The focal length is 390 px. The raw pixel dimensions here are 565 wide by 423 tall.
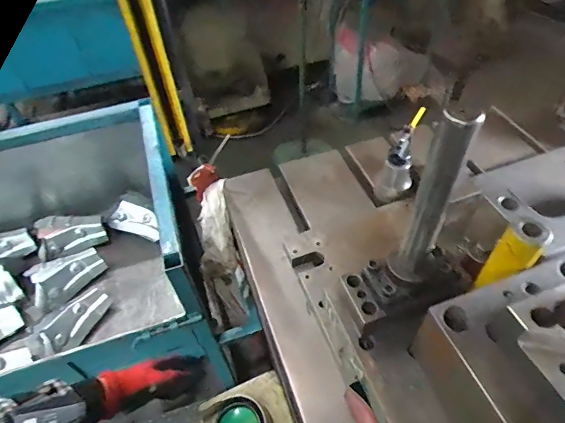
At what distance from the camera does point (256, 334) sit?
1.15 meters

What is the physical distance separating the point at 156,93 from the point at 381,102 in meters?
2.25

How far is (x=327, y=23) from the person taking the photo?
2430 millimetres

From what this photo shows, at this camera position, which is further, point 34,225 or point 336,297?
point 34,225

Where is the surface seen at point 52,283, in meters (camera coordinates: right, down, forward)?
(-0.683, 0.213, 1.165)

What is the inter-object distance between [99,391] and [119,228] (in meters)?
0.87

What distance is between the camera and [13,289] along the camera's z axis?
116.7 centimetres

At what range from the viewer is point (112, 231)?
1.29 metres

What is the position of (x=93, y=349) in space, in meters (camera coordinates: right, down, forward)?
(-0.425, 0.310, 0.884)

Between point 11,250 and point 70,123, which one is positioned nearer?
point 70,123

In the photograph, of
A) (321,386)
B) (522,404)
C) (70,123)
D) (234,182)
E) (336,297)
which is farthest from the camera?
(70,123)

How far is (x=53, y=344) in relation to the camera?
105.5 centimetres

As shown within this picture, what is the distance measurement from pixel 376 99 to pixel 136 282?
2094mm

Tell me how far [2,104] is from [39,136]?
0.94 meters

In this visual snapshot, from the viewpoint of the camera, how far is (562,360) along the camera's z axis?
0.33m

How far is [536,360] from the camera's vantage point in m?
0.34

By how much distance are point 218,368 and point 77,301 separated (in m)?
0.45

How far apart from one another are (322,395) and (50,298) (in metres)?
0.92

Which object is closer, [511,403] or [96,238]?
[511,403]

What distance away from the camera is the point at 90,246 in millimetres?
1268

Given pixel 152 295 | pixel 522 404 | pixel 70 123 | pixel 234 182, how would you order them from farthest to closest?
pixel 152 295 → pixel 70 123 → pixel 234 182 → pixel 522 404

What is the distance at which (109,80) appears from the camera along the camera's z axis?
6.289ft

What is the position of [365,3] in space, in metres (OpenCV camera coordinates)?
(0.540, -1.353, 2.547)
